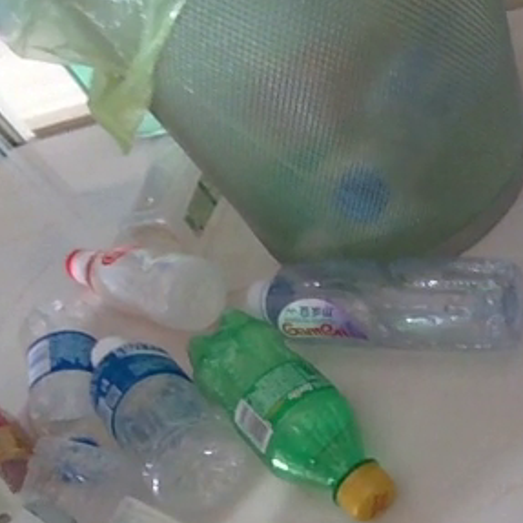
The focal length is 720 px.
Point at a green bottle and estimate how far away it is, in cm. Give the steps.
Location: (294, 416)
Endpoints: (257, 451), (332, 385)
Size in the image = √((332 − 257)² + (451 − 385)²) = 100 px
Actual size ≈ 5.6 cm
Distance = focal length × actual size ÷ size in the image = 720 × 5.6 ÷ 100 = 40.3 cm
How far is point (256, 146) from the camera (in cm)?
39.6
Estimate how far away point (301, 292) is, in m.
0.451
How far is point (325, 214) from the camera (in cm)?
43.6
